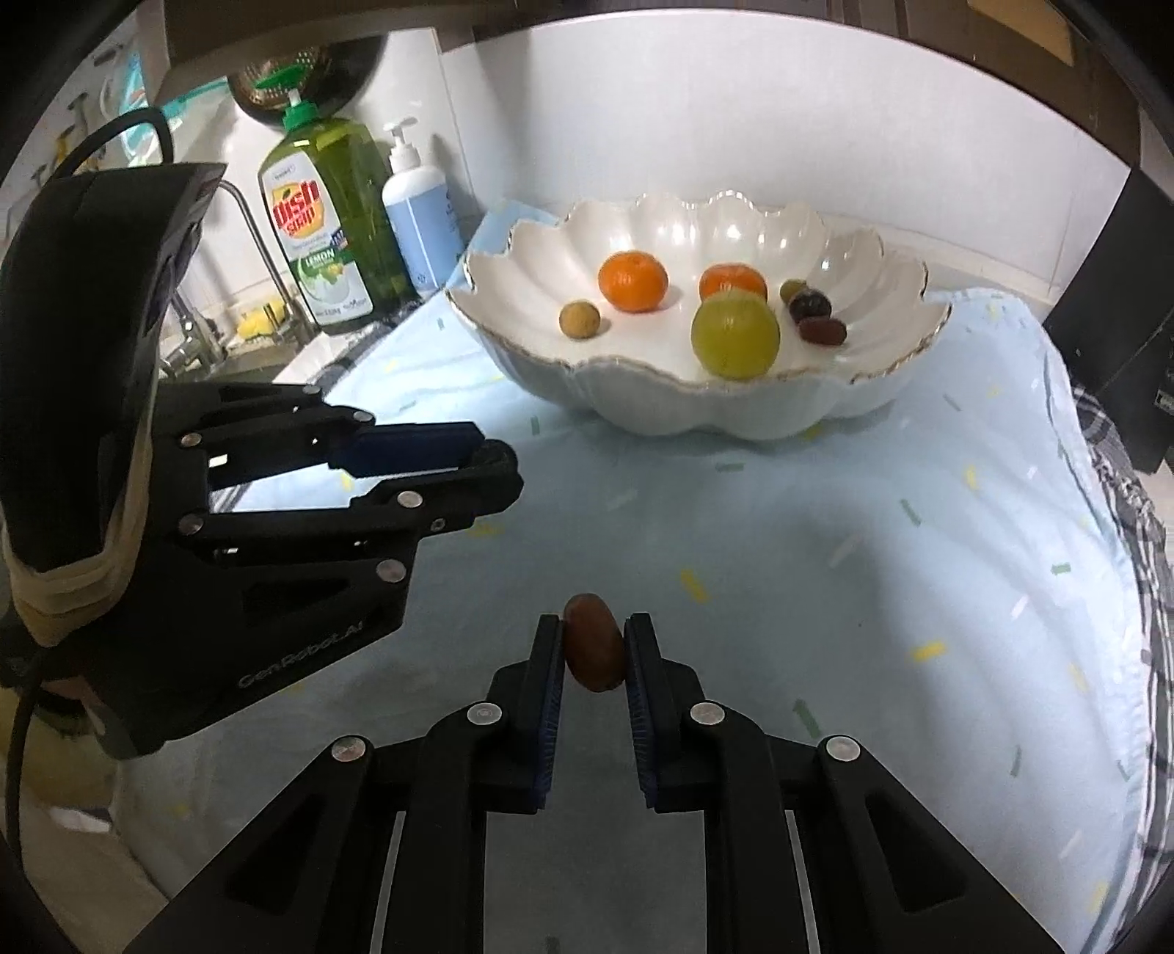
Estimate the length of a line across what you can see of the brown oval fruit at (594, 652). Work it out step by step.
Real span ≈ 2.9 cm
Edges: (584, 593), (601, 693)
Span in the image = sqrt((601 - 584)^2 + (693 - 593)^2) = 101 px
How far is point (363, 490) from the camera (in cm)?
22.6
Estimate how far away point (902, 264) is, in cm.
20.6
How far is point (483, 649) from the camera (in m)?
0.16
